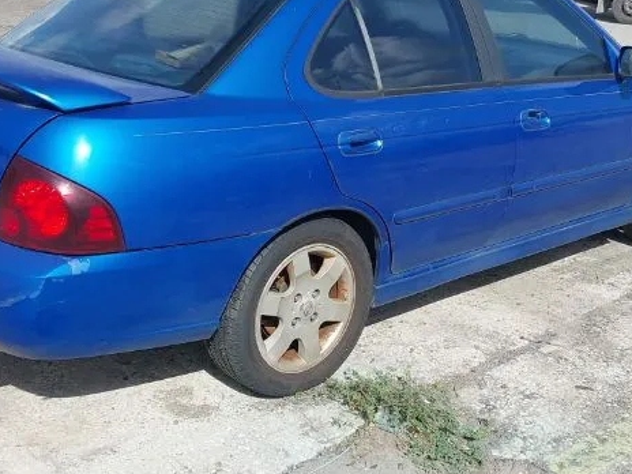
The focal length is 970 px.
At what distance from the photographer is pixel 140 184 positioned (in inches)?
115

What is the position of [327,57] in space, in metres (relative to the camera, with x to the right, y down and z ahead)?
(0.04, -0.66, 3.53)

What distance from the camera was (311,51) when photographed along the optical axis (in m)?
3.47

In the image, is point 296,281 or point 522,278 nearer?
point 296,281

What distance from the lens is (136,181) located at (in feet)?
9.52

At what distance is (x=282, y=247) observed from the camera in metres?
3.34

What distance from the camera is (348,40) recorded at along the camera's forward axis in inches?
143

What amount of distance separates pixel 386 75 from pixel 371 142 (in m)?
0.34

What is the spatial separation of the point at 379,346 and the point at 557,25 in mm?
1796

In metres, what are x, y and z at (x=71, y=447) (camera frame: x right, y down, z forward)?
(-0.82, 0.70, 3.22)

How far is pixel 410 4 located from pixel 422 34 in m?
0.13

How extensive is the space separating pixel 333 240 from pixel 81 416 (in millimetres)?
1096

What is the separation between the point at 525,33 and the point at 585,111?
17.9 inches

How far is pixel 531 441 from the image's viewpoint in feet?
11.4

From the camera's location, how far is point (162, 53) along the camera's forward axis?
345 centimetres

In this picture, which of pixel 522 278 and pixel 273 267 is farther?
pixel 522 278

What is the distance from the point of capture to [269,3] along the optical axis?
3.50 meters

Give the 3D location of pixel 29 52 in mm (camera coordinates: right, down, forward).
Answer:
(-1120, -721, 3726)

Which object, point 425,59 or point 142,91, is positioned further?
point 425,59

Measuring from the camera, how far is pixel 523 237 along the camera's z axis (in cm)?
448

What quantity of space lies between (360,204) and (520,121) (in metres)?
1.02

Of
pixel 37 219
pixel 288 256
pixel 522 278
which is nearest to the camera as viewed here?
pixel 37 219

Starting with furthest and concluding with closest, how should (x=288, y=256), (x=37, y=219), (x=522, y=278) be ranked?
(x=522, y=278)
(x=288, y=256)
(x=37, y=219)
